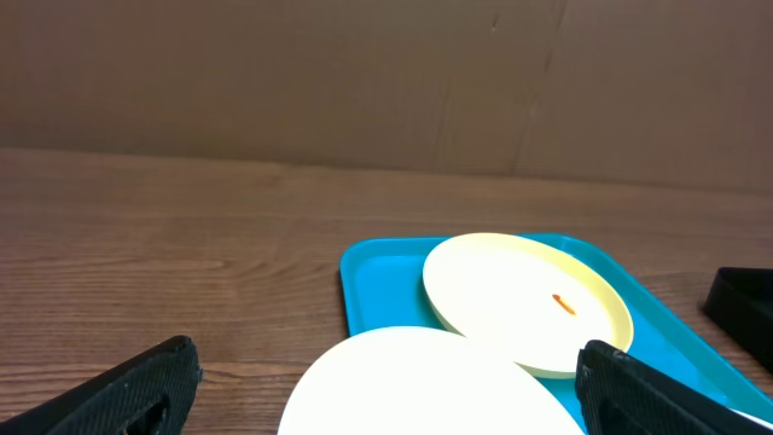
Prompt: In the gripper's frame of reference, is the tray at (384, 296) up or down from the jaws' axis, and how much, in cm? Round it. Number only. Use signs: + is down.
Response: 15

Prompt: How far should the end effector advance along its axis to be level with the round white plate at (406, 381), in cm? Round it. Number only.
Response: 12

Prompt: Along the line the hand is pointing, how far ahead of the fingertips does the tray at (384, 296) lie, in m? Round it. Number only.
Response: 0.22

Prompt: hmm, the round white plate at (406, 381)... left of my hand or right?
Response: right

